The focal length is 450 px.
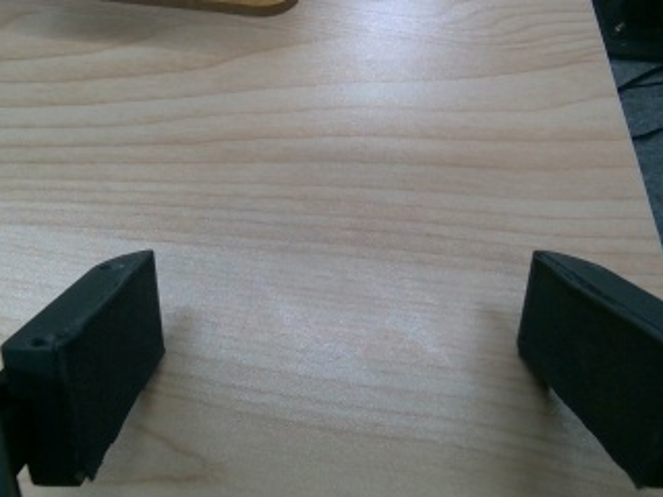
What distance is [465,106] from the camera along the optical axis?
0.459 ft

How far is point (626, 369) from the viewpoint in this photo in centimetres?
6.7

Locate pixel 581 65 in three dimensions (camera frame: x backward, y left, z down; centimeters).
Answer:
(-15.2, -8.1, -6.0)

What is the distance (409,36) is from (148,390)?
0.136 metres

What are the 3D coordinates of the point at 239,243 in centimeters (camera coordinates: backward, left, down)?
(-11.3, 2.4, -0.1)

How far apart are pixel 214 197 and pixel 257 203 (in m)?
0.012

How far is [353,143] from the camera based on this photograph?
131 mm

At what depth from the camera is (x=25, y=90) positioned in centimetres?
13.5

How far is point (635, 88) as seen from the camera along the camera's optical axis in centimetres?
122.2

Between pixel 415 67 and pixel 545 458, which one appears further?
pixel 415 67

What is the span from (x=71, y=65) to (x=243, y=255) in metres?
0.092

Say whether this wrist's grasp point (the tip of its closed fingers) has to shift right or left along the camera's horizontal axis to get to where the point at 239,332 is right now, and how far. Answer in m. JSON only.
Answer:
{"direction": "left", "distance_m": 0.023}

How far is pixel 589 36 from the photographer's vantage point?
159 mm

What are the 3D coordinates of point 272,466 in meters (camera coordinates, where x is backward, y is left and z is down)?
(-0.090, 0.012, 0.044)

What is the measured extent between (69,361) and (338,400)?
0.056 meters

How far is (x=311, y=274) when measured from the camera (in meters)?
0.111

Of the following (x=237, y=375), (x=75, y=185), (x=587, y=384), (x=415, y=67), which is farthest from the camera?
(x=415, y=67)

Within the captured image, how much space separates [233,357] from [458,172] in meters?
0.078

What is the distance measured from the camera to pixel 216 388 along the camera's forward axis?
0.097 m

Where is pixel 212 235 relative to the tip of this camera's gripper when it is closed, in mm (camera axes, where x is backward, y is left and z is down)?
(-2, 32, -10)

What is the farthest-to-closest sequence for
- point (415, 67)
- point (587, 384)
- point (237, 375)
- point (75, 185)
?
1. point (415, 67)
2. point (75, 185)
3. point (237, 375)
4. point (587, 384)

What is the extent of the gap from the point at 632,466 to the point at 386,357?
47mm

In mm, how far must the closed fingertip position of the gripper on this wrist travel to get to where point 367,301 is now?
10

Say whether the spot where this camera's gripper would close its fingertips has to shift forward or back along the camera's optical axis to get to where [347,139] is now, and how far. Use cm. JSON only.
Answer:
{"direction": "forward", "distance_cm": 1.9}

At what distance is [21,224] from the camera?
112mm

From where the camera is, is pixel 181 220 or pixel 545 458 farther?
pixel 181 220
